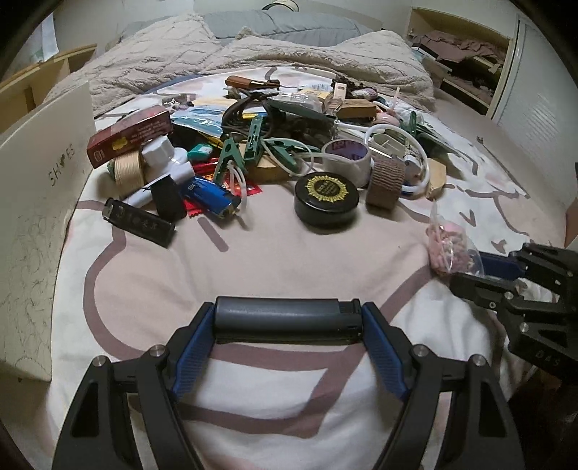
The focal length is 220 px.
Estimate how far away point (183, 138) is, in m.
0.201
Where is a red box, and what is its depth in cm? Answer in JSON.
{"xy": [132, 137], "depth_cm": 14.7}
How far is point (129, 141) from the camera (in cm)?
14.8
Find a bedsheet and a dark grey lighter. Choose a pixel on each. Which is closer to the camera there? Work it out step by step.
Bedsheet: at (252, 260), depth: about 13.7 cm
Dark grey lighter: at (285, 320), depth: about 10.3 cm
Compare the depths: 10.3 < 13.7
Closer to the camera: dark grey lighter
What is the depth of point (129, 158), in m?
0.149
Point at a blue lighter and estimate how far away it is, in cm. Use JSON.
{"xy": [209, 197], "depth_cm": 15.5}
